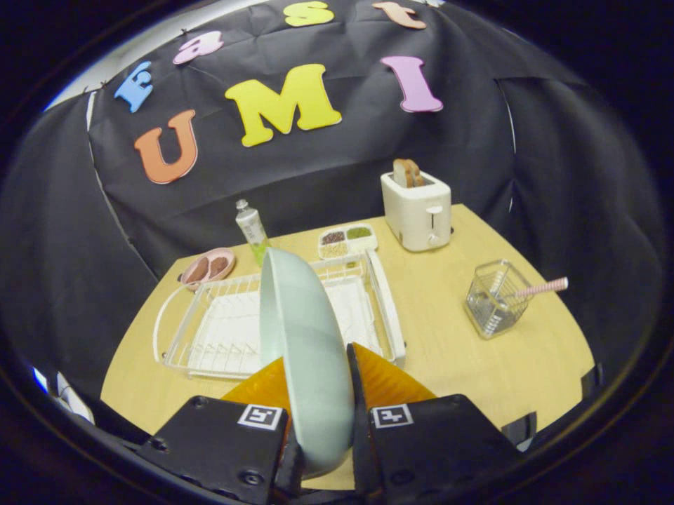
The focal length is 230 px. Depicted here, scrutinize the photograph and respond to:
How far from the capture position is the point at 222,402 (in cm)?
6.0

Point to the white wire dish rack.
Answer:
(206,330)

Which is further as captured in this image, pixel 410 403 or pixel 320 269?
pixel 320 269

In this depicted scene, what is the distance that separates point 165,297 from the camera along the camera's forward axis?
56.6cm

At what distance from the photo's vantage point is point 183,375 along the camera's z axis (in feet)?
0.995

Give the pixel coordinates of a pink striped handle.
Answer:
[542,287]

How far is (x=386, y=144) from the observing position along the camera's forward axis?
685 millimetres

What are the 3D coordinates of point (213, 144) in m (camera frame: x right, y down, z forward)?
(-0.431, -0.442, 0.622)

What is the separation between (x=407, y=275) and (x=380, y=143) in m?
0.529

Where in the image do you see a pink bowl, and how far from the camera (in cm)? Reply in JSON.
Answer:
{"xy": [207, 267], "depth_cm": 65.7}

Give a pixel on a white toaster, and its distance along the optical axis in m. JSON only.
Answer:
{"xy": [415, 208], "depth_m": 0.471}

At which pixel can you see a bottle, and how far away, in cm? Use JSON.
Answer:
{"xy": [252, 228], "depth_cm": 54.2}

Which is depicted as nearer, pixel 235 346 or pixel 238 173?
pixel 235 346

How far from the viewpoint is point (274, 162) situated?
27.39 inches

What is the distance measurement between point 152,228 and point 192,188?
0.320m

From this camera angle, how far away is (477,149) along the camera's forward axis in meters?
0.677

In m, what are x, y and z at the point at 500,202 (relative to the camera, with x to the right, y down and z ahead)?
(0.745, -0.268, 0.807)

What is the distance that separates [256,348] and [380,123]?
0.809 m

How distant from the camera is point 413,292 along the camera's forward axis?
0.429 metres

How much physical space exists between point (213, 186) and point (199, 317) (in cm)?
54.5

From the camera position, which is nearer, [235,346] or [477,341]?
[477,341]

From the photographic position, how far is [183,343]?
375mm

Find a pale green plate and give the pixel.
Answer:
(304,344)
